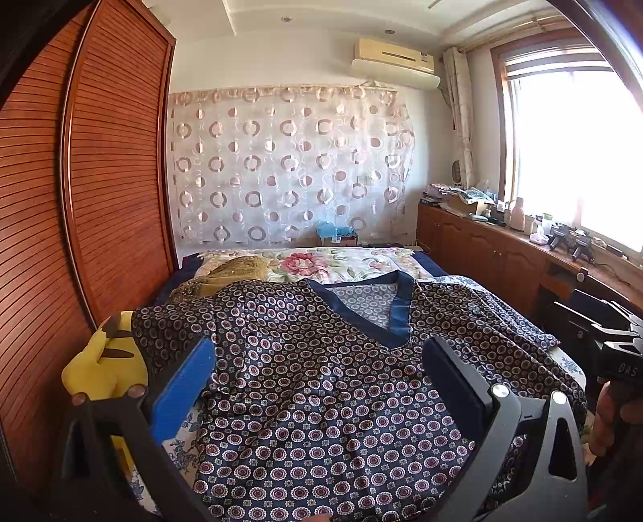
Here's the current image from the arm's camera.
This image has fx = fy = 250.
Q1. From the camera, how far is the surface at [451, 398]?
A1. Around 7.6 centimeters.

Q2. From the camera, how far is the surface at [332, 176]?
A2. Around 209.5 centimeters.

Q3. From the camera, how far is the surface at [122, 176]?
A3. Around 70.3 centimeters.

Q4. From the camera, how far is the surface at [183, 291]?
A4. Around 41.6 centimeters.

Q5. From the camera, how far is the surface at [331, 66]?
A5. Around 169.3 centimeters.

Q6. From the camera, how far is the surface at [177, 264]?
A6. Around 127.2 centimeters.

